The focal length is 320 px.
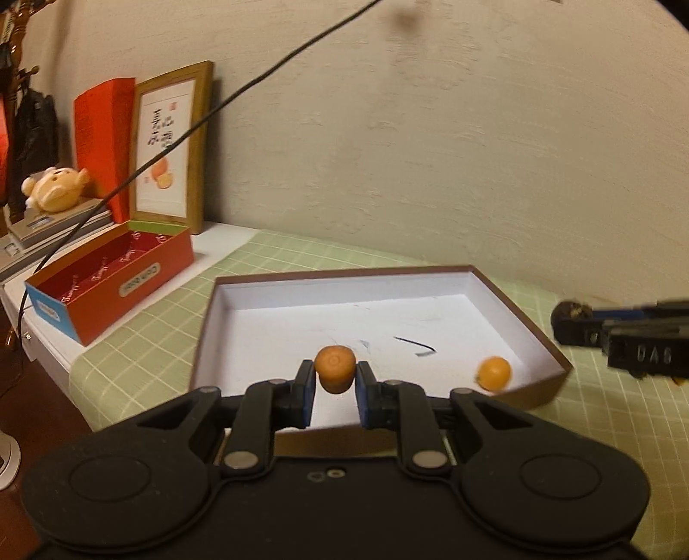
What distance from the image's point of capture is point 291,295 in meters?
0.372

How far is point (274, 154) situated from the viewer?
53.8 cm

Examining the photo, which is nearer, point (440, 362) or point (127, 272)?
point (440, 362)

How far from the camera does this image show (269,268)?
46.7cm

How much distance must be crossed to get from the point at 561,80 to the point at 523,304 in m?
0.349

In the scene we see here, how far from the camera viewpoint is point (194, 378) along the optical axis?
0.223 meters

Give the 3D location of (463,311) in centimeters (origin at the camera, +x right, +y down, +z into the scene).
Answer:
(16.0, 2.5, 38.8)

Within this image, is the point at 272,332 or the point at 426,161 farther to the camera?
the point at 426,161

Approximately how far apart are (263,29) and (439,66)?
1.047 feet

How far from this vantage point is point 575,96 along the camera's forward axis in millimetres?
306

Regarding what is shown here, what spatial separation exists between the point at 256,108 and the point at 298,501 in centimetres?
60.5

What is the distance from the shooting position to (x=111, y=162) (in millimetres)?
572

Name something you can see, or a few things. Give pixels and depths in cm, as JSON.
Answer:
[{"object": "white box", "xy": [495, 323], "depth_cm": 35.4}, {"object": "small orange fruit", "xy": [335, 369], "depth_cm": 14.0}]

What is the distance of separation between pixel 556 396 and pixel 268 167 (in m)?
0.570

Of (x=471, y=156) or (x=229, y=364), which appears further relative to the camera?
(x=471, y=156)

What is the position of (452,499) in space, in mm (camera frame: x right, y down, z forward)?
(22, 39, 48)

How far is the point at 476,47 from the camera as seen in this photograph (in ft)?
1.096

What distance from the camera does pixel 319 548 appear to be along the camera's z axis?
38 millimetres
